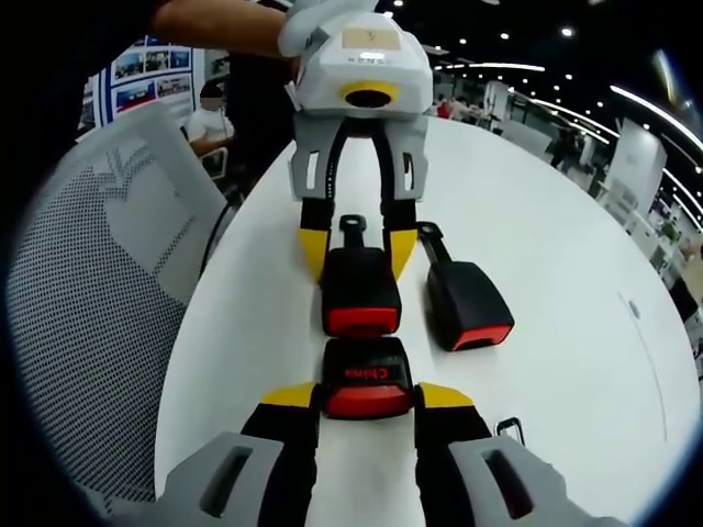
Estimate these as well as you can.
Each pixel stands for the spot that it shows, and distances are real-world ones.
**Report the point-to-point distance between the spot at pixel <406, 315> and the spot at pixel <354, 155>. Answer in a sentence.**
They're about 15.3 inches apart.

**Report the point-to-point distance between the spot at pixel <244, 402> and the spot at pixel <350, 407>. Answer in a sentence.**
They're about 2.8 inches apart.

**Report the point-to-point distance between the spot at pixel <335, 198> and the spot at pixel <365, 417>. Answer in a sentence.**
They're about 10.4 inches apart.

